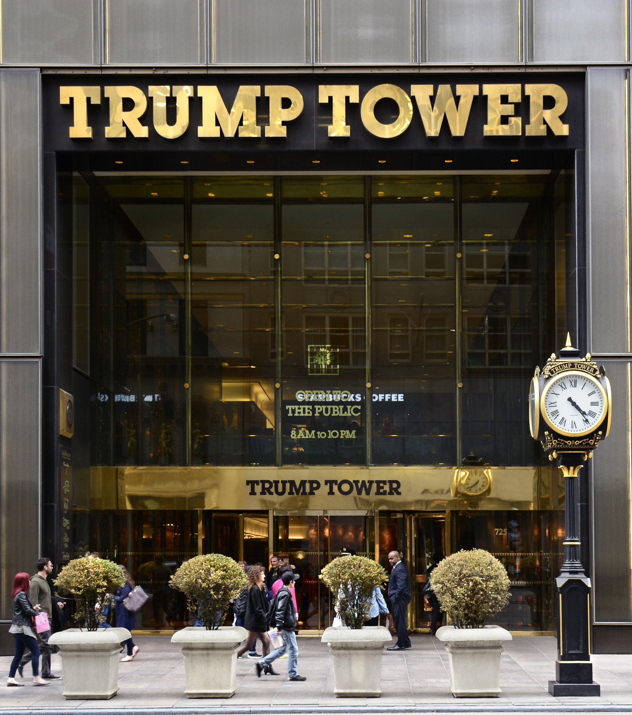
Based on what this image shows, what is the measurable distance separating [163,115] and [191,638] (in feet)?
33.0

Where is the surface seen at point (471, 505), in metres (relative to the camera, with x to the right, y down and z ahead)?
(3.23, 3.07, 19.64)

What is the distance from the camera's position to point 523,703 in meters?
11.8

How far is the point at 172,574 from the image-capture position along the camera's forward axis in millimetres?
20109

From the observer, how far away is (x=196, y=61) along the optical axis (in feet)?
59.2

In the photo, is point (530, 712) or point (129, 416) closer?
point (530, 712)

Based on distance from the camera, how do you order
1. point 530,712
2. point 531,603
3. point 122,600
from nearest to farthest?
1. point 530,712
2. point 122,600
3. point 531,603

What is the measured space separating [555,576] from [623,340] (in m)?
5.09

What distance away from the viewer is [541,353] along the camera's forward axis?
20.2 metres

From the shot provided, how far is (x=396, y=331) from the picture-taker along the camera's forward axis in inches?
803

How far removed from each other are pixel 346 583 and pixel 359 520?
7.23 metres

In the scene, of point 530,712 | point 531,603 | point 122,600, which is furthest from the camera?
point 531,603

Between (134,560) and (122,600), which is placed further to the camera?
(134,560)

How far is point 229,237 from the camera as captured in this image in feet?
67.7

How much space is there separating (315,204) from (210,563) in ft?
32.7

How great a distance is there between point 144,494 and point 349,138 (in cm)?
840

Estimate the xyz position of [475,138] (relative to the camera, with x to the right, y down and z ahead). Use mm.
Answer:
(3039, -4174, 18094)

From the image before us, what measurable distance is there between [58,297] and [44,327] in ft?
2.43

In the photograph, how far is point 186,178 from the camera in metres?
20.6

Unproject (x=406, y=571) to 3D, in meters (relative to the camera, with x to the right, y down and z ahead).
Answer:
(1.70, 4.02, 17.83)

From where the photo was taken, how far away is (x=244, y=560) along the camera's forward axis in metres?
20.0

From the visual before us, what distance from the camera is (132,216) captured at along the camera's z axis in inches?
819
